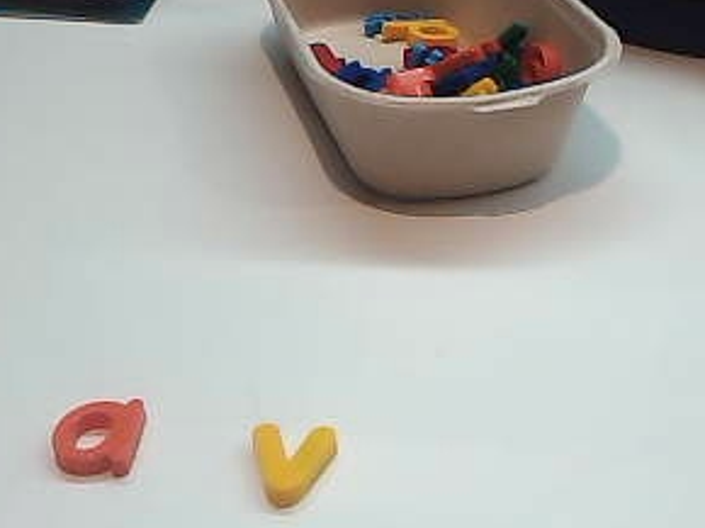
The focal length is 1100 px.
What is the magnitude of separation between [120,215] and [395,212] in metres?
0.094

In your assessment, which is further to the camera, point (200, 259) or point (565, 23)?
point (565, 23)

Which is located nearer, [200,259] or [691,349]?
[691,349]

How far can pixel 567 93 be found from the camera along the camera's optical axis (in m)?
0.361

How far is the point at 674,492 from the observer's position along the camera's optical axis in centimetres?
27.9

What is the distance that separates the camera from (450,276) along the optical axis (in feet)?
1.170

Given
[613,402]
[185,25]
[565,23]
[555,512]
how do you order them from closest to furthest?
[555,512] < [613,402] < [565,23] < [185,25]

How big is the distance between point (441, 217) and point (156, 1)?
0.225 metres

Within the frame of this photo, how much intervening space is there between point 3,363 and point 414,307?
0.120 metres

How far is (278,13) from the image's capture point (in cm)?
41.0

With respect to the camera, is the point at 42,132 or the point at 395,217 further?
the point at 42,132

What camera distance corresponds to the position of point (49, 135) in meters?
0.434

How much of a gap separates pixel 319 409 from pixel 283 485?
33 mm

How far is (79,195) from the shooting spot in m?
0.398

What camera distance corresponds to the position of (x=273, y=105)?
1.480 feet

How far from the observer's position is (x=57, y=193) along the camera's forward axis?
400mm

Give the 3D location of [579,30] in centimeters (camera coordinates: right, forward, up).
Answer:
(8.4, 40.5, 8.7)

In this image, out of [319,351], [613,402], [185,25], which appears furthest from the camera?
[185,25]

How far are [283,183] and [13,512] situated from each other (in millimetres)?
163

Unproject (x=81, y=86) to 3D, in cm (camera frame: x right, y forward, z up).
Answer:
(-11.1, 46.6, 7.3)

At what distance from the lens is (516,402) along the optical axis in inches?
12.11

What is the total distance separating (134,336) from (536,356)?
0.390 feet

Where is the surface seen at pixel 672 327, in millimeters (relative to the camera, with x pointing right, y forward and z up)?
(98, 332, -19)
